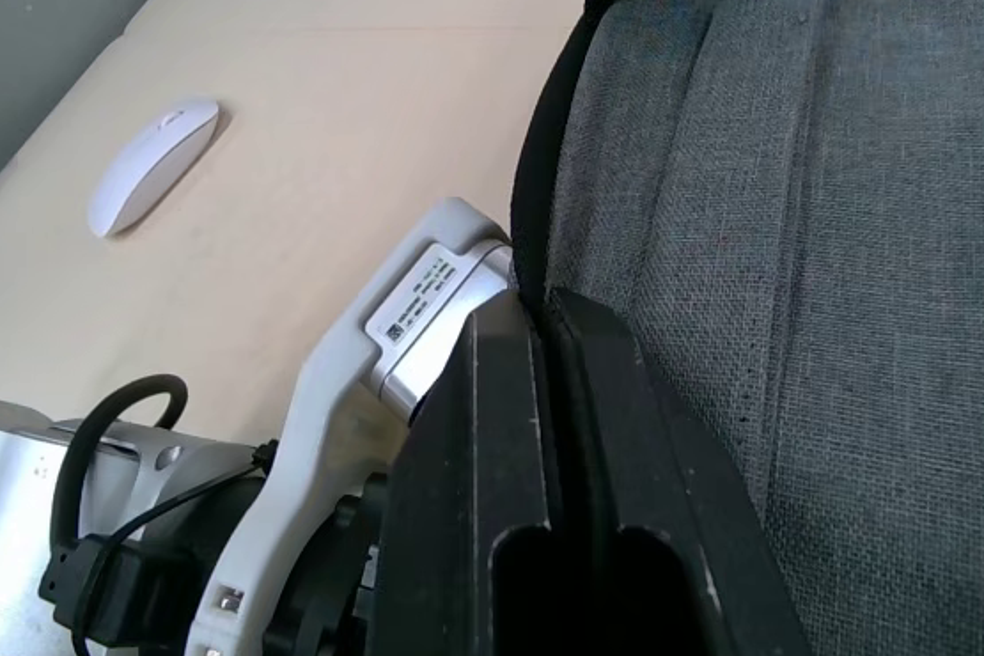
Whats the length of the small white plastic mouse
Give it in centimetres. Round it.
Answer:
11 cm.
